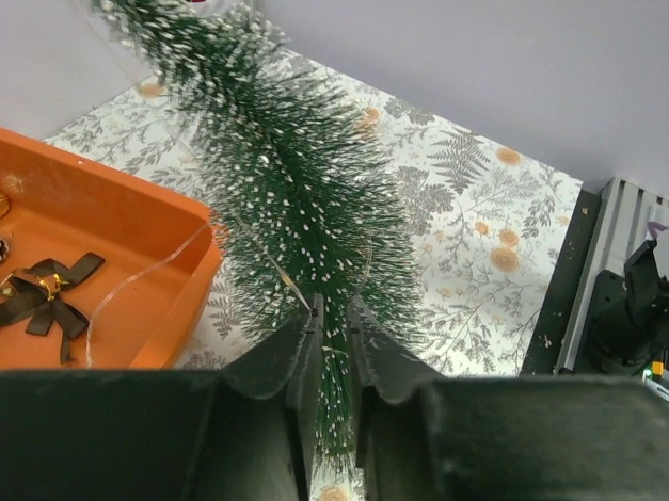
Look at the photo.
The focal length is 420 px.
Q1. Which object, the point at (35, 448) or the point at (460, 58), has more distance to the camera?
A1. the point at (460, 58)

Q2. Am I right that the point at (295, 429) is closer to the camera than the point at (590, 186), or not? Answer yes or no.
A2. yes

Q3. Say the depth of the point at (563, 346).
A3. about 0.491 m

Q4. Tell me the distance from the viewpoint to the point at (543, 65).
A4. about 0.620 m

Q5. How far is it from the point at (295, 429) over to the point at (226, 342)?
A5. about 0.401 m

